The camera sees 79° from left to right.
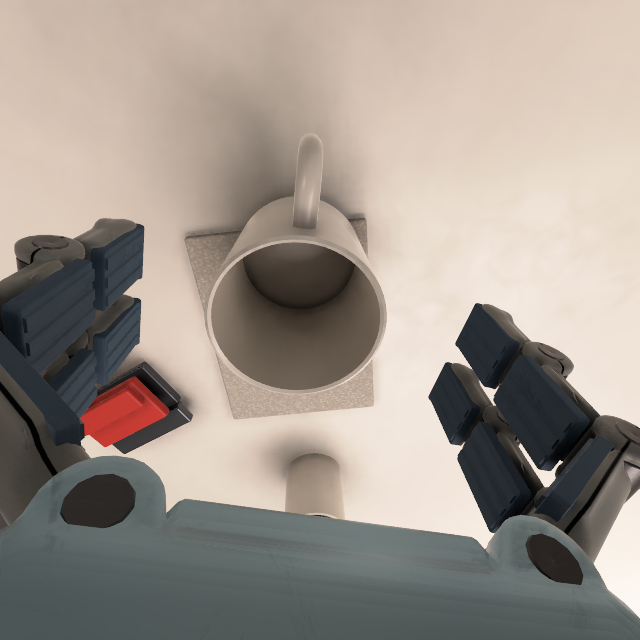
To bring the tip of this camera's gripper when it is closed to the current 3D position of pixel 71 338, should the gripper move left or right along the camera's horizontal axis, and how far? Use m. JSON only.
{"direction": "left", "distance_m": 0.056}

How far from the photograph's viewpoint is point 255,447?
0.354 meters

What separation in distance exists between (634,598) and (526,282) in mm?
525

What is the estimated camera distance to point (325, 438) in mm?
351

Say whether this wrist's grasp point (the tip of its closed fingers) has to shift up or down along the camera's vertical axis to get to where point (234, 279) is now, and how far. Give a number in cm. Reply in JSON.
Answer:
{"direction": "up", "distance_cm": 2.4}

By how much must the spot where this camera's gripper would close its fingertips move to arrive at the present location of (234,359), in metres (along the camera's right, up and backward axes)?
(-0.037, -0.019, -0.045)

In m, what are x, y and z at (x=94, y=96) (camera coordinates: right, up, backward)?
(-0.126, 0.125, -0.217)

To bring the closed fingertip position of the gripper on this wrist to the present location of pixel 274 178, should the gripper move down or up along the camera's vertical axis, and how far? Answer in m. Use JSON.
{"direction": "up", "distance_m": 0.089}

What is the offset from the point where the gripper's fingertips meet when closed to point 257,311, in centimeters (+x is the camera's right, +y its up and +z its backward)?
(-3.4, 0.6, -9.8)

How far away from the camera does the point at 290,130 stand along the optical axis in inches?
8.99

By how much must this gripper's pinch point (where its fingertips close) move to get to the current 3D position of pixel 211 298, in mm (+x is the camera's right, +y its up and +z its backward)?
(-42, 10, -23)

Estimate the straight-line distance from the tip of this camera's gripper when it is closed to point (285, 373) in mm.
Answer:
68

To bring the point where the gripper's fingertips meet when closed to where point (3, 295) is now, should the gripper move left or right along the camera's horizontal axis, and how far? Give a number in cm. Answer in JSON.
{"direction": "left", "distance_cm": 6.0}

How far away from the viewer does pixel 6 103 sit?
0.217m

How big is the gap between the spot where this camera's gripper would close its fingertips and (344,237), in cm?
5.4

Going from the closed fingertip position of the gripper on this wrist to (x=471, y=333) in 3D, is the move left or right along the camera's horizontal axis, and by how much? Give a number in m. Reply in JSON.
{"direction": "right", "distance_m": 0.062}

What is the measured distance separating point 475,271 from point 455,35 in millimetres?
141

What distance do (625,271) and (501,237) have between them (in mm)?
100

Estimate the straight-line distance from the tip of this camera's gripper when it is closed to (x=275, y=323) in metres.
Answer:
0.103

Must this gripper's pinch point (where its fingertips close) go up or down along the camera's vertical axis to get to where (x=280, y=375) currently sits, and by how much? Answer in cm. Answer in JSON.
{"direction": "down", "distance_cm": 2.9}
